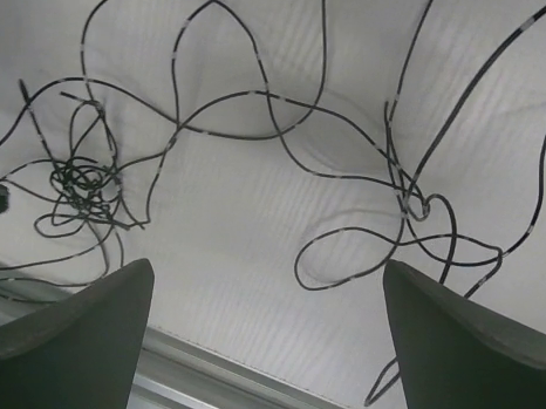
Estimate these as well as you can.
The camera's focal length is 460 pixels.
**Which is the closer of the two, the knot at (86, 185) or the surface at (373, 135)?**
The surface at (373, 135) is closer to the camera.

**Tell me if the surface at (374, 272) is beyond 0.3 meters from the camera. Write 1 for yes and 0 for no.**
0

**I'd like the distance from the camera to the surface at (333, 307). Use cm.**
24.4 centimeters, roughly.

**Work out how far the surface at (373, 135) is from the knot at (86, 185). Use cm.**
That's roughly 15.0 centimeters.

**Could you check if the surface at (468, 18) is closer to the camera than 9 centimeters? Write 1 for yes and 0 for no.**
0

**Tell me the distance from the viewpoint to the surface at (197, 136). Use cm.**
I'd estimate 22.4 centimeters.

